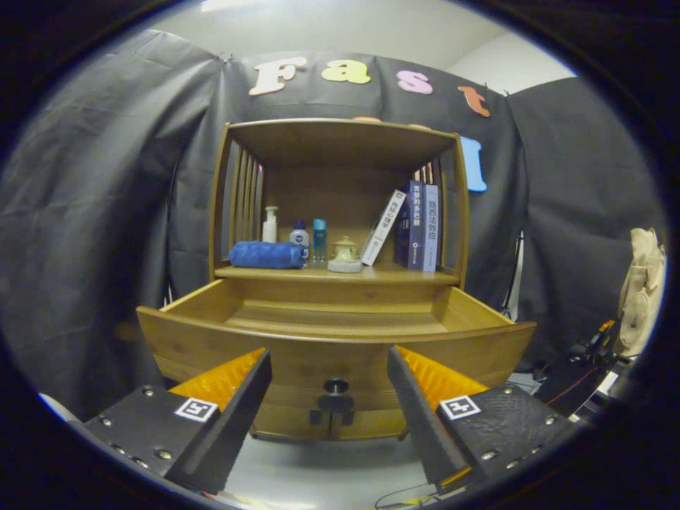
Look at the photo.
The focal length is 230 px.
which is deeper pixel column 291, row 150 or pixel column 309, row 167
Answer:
pixel column 309, row 167
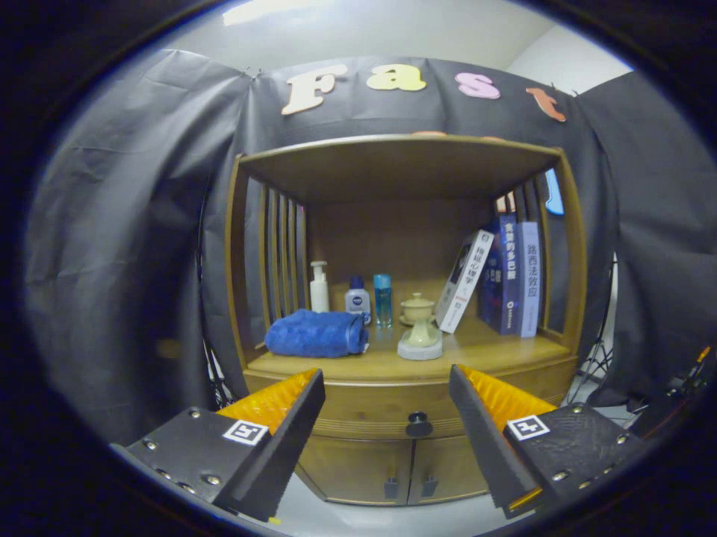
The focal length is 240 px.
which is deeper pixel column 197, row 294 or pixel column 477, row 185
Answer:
pixel column 197, row 294
